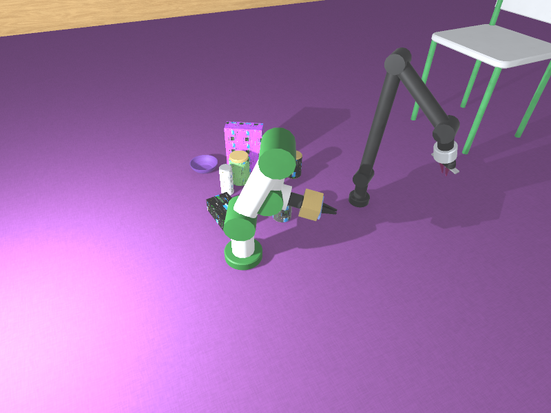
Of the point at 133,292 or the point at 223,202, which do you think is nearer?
the point at 133,292

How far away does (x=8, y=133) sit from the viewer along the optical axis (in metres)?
2.00

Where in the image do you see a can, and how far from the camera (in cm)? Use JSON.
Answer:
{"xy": [226, 179], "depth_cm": 156.6}

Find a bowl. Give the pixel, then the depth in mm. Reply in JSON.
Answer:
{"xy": [204, 164], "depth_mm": 1795}

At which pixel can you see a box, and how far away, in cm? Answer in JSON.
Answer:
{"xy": [244, 140], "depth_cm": 164.2}

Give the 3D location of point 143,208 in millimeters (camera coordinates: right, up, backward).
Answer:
(-539, -10, -1560)

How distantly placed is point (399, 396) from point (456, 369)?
19.4 cm

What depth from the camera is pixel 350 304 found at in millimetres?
1222

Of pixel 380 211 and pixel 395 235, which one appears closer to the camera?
pixel 395 235

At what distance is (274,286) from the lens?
1.27 meters

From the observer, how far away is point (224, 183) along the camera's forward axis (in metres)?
1.58

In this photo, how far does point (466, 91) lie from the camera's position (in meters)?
2.22

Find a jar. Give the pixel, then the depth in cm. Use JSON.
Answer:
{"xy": [240, 166], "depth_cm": 160.8}

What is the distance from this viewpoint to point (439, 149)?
1233 millimetres

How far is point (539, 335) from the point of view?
1146 mm

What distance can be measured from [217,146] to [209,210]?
496 mm

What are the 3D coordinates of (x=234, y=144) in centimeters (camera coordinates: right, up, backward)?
(-17.9, 26.9, -166.3)

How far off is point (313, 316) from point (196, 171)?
86.4cm

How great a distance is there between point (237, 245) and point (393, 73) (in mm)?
744

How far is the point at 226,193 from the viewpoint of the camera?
1551mm

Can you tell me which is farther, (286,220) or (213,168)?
(213,168)
